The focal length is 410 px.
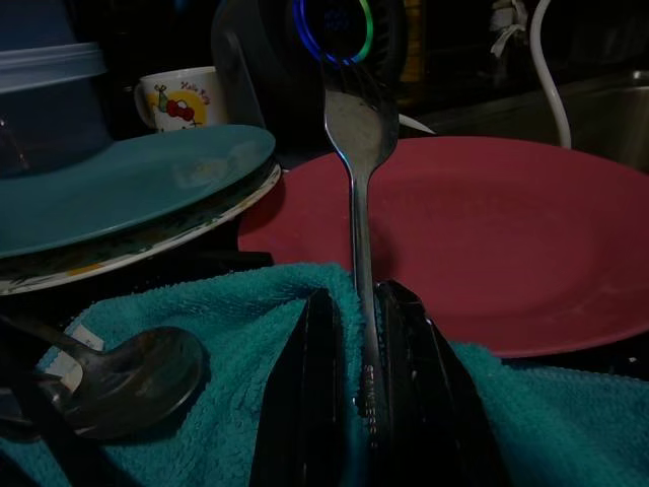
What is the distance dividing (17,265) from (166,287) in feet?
0.212

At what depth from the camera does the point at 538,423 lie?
0.086 m

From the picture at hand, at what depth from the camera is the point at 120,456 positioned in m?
0.100

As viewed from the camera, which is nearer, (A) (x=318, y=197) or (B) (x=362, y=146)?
(B) (x=362, y=146)

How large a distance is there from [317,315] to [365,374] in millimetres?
17

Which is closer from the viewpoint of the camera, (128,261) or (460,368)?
(460,368)

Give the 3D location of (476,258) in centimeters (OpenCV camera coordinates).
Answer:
(6.8, 0.8, 19.4)

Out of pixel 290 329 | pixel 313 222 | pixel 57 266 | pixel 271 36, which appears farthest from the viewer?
pixel 271 36

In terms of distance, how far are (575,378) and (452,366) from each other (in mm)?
51

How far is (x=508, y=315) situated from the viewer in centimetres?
15.2

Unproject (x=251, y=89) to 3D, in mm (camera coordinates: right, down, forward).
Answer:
(-68, -130, 352)

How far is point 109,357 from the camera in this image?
0.125 m

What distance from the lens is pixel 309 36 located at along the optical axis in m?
0.342

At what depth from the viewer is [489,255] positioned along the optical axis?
0.195 m

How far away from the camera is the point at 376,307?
3.99 inches

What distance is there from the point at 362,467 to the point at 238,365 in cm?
4.6

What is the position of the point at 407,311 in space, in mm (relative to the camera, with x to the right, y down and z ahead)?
(18, 16, 96)

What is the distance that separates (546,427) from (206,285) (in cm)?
10.0

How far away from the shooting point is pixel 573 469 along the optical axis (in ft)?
0.268

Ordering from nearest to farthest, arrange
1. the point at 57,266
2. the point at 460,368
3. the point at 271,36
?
the point at 460,368
the point at 57,266
the point at 271,36

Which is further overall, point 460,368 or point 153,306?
point 153,306

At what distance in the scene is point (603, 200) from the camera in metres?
0.211

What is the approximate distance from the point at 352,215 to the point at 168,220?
0.321 feet
